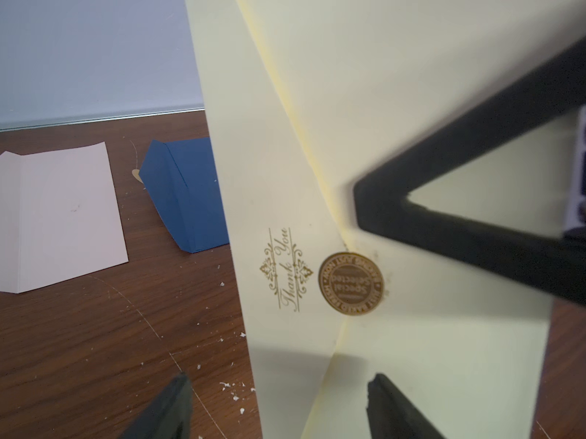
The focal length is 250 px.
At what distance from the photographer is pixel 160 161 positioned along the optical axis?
38.0cm

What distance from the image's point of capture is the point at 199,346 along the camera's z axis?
0.850 feet

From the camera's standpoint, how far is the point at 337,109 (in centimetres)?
8.3

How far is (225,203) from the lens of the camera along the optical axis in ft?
0.327

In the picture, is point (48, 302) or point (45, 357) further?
point (48, 302)

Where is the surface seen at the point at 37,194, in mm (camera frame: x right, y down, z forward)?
(-354, -32, 321)

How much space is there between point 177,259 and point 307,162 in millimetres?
278

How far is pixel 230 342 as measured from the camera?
268 mm

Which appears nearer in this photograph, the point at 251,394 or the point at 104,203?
the point at 251,394

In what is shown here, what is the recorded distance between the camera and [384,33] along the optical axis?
0.070m

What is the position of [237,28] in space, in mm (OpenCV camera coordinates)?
(-21, -66, 95)

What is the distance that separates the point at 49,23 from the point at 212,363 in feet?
1.594

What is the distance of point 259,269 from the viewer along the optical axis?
103mm

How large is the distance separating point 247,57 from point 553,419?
488 mm

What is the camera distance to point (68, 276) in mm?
270

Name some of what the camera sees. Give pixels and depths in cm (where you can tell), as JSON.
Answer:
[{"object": "gold round seal", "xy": [350, 282]}, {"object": "envelope", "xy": [306, 152], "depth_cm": 9.1}]

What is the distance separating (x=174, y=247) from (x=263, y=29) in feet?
0.956

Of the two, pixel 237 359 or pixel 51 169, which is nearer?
pixel 237 359
